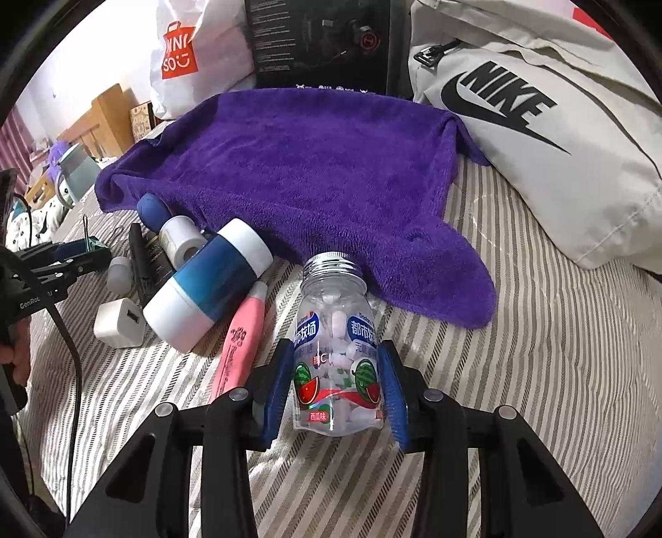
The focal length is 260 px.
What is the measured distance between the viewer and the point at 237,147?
22.5 cm

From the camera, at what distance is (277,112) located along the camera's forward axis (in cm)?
25.8

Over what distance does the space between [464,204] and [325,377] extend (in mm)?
171

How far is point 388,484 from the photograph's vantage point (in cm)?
8.9

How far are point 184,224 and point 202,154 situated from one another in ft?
0.458

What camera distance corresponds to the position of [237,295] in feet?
0.418

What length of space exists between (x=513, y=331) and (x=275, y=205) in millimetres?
154

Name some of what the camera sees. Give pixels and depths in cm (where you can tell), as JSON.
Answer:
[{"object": "clear candy bottle", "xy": [336, 356]}, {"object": "white charger", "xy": [120, 325], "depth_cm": 10.9}, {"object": "pink tube", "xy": [240, 348], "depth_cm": 11.5}, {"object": "blue-and-white bottle", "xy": [209, 286], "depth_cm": 11.4}, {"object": "small white roll", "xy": [180, 240], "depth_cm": 13.4}]

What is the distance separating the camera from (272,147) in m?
0.218

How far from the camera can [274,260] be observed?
15.5 centimetres

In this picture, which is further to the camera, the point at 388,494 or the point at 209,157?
the point at 209,157

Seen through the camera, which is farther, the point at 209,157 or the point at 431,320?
the point at 209,157

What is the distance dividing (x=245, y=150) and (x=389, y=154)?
0.465 ft

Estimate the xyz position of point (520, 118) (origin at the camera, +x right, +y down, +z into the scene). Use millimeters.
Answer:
(144, -128, 129)

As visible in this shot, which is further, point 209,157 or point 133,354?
point 209,157

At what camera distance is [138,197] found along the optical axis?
0.175 meters

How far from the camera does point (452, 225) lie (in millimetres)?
168

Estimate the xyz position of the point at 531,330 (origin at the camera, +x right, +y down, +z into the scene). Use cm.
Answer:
(12.1, 3.0, 12.2)
